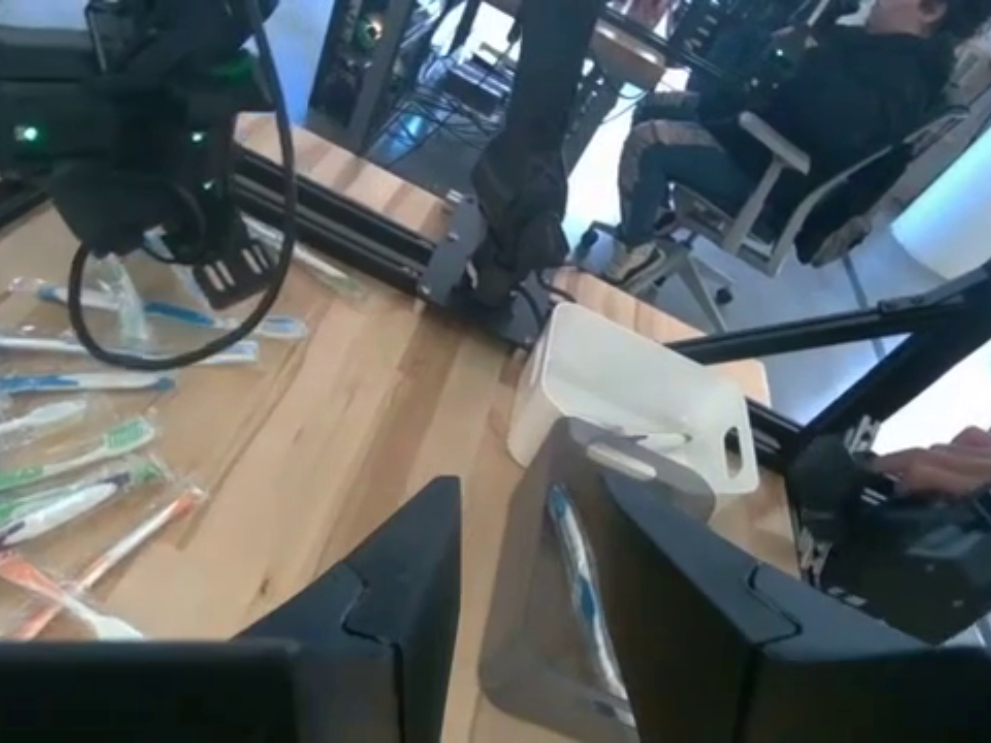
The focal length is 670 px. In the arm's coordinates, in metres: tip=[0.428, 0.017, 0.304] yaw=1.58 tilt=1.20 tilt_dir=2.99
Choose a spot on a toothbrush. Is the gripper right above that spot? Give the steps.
Toothbrush: at (131, 434)
Going straight down, the gripper lands: below the image
Error right in the image ~ -0.131 m
Error up in the image ~ 0.220 m
Image right, in the arm's axes = (cos(yaw), sin(yaw)) = (cos(1.58), sin(1.58)) = (-0.009, 1.000)
Image up, in the arm's axes = (-sin(yaw), cos(yaw)) = (-1.000, -0.009)
Move = error right * image right + error up * image up = -0.131 * (-0.009, 1.000) + 0.220 * (-1.000, -0.009) = (-0.219, -0.133) m
New position = tip + move = (0.428, 0.017) + (-0.219, -0.133) = (0.209, -0.116) m
Distance to move = sqrt((-0.219)**2 + (-0.133)**2) = 0.256 m
Lined up (within 0.02 m)? 0.256 >= 0.02, so no
